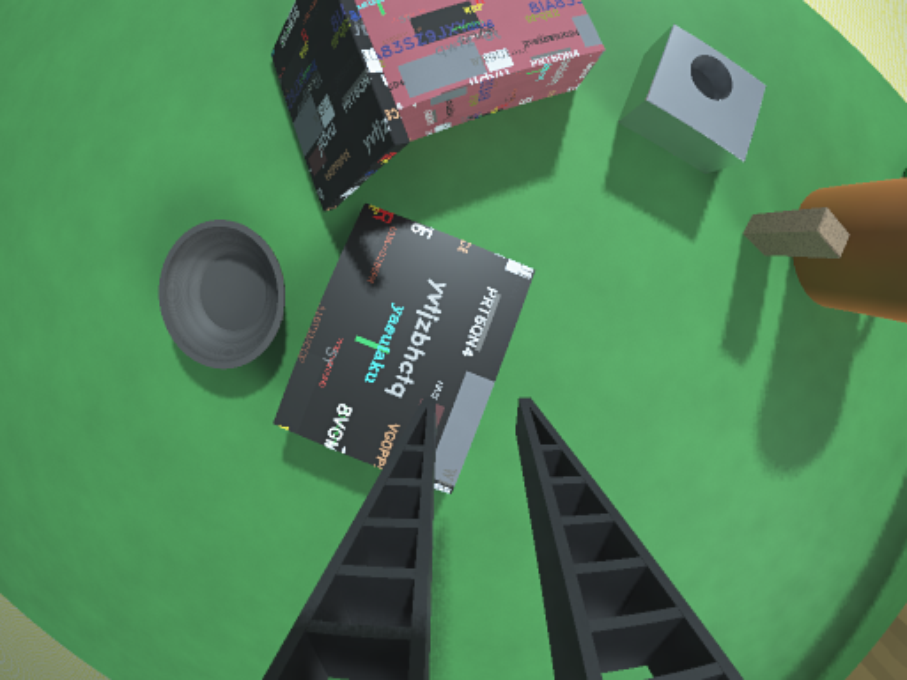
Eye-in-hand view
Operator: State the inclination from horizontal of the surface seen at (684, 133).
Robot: 89°
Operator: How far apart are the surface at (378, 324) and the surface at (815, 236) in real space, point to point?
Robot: 229 mm
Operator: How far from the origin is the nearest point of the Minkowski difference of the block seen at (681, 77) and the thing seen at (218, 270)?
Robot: 198 mm
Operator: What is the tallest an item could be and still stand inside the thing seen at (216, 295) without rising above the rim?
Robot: 18 mm
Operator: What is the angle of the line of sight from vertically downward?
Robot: 10°
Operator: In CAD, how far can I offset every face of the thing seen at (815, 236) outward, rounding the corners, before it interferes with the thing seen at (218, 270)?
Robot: 264 mm
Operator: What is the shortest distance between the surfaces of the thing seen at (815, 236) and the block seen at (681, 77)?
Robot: 41 mm
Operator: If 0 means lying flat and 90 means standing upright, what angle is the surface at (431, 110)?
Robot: 90°
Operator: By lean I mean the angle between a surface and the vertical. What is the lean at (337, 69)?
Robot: 37°
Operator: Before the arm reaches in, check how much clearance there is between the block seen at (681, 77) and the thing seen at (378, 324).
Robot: 98 mm
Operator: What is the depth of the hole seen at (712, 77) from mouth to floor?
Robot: 19 mm
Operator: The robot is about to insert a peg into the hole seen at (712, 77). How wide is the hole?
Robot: 26 mm
